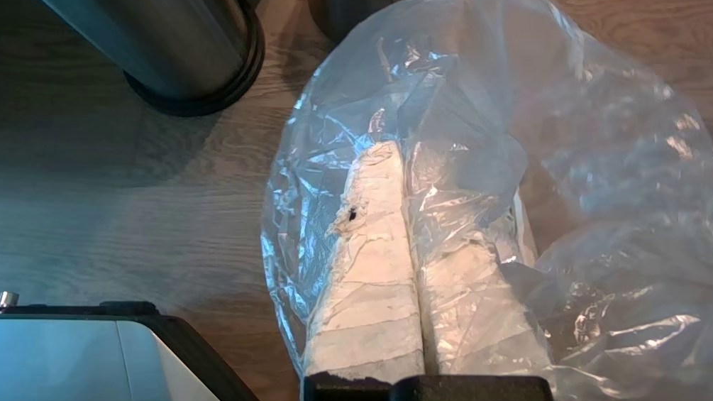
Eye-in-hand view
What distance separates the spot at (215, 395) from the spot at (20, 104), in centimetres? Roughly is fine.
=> 64 centimetres
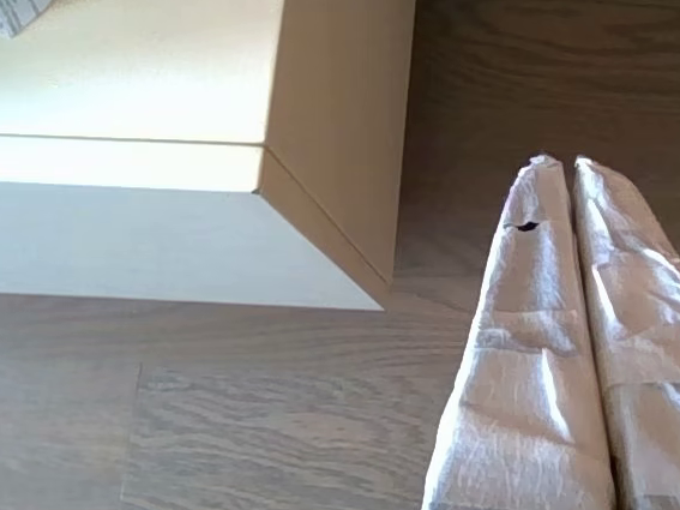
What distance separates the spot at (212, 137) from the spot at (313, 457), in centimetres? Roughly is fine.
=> 43 centimetres
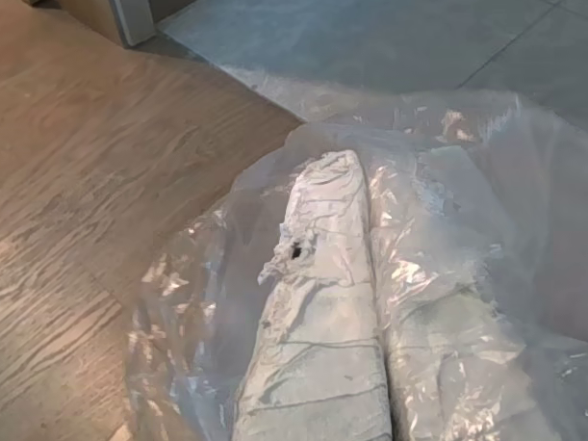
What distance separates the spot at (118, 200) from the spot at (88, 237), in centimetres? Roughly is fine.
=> 8 centimetres
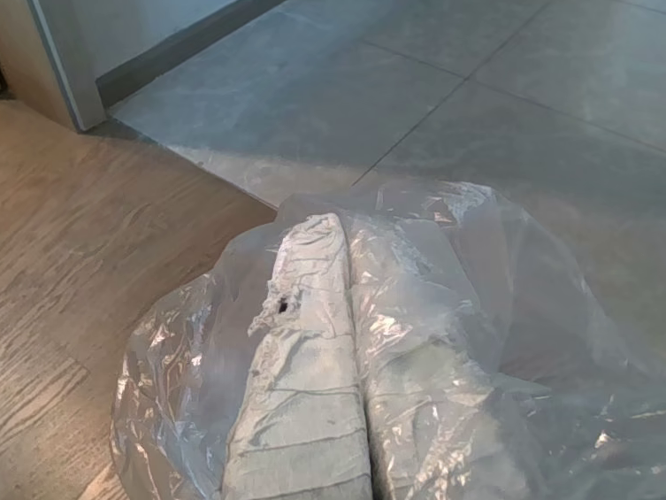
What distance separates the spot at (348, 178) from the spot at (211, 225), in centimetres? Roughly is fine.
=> 29 centimetres
